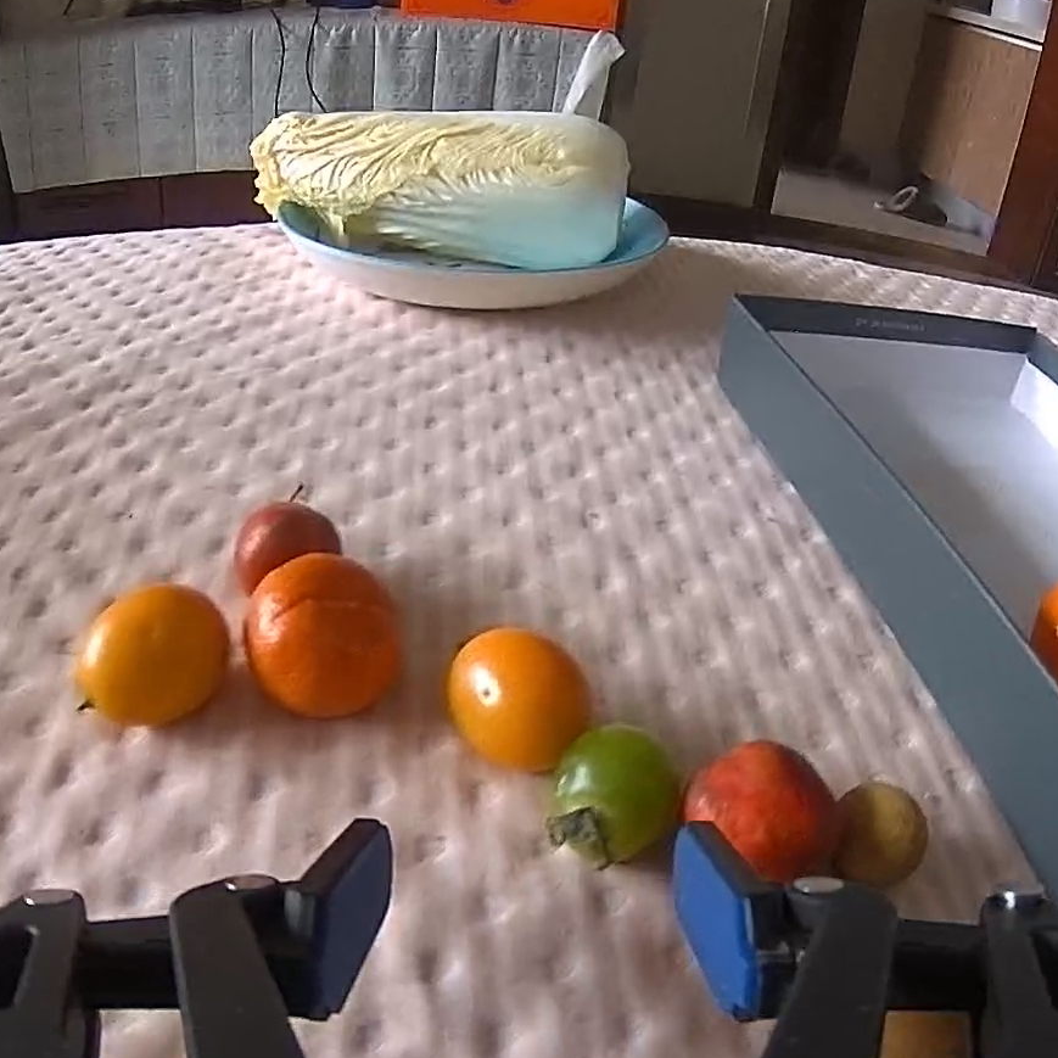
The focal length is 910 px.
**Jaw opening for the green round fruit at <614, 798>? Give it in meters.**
0.027 meters.

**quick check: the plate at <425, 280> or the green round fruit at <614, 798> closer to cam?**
The green round fruit.

